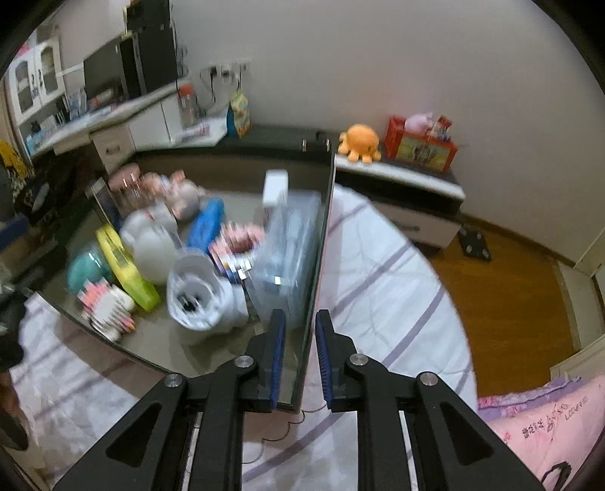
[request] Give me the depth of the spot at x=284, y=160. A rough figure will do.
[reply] From the viewpoint of this photo, the spot at x=284, y=160 is 10 in away.
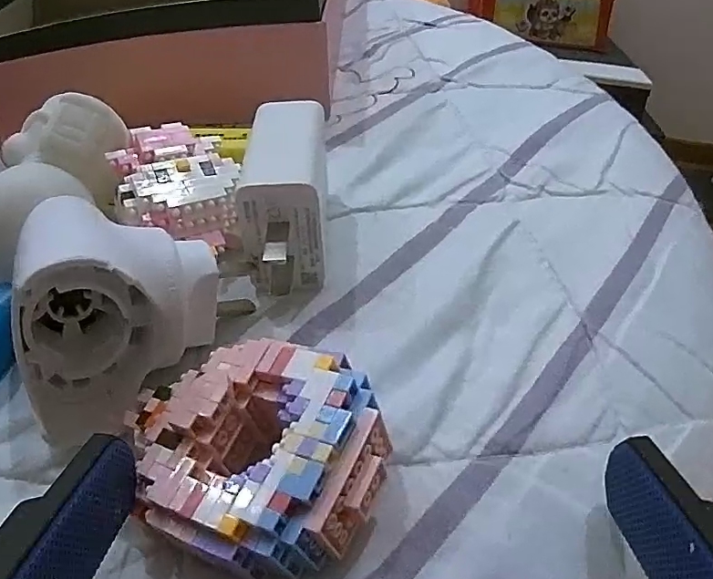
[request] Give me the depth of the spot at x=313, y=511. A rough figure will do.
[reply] From the viewpoint of this photo, the spot at x=313, y=511 is 4 in away.
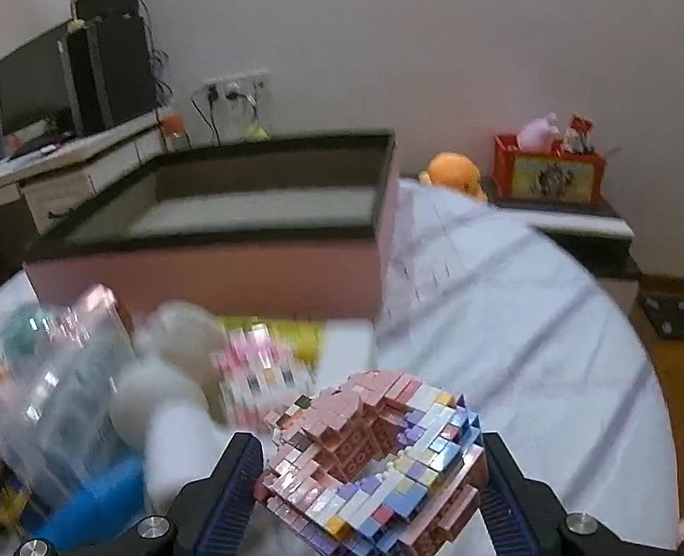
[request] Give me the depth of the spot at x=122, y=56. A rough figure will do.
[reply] From the viewpoint of this photo, the spot at x=122, y=56 is 45 in away.
